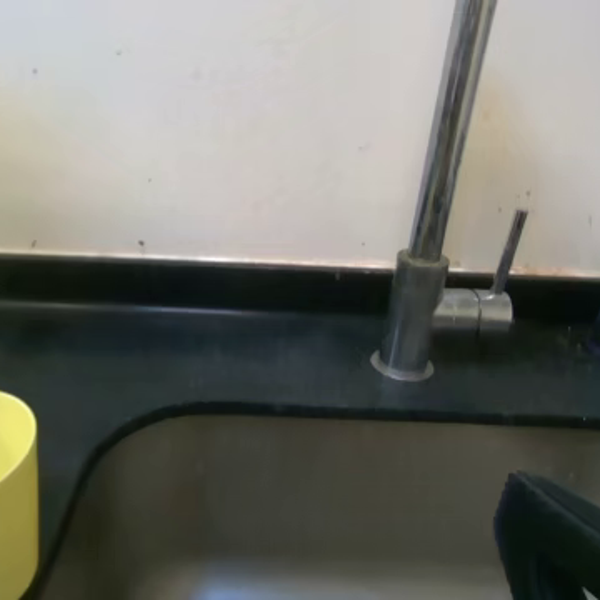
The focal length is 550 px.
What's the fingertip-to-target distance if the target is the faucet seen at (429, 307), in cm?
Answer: About 32.6 centimeters
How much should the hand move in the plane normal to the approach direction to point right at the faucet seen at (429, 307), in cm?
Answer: Right by 13.2 centimeters and down by 11.4 centimeters
